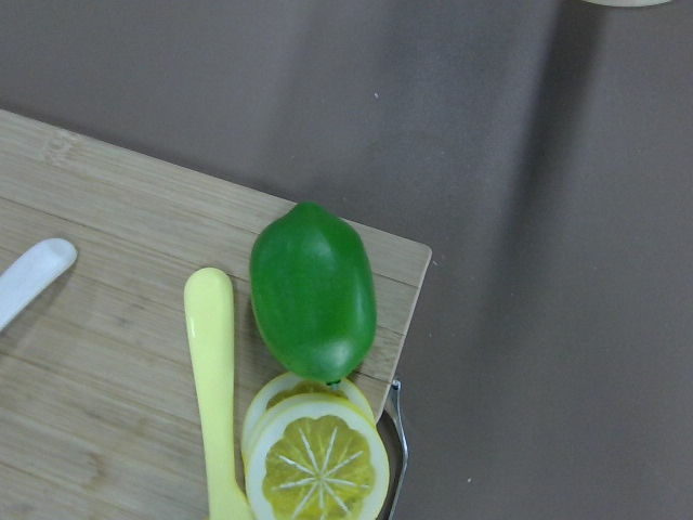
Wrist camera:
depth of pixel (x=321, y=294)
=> About 18.5 cm.
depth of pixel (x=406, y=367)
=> About 23.6 cm.
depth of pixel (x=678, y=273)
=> About 23.8 cm.
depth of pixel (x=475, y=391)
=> About 23.4 cm.
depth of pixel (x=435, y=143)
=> About 25.2 cm.
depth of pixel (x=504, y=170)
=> About 24.8 cm.
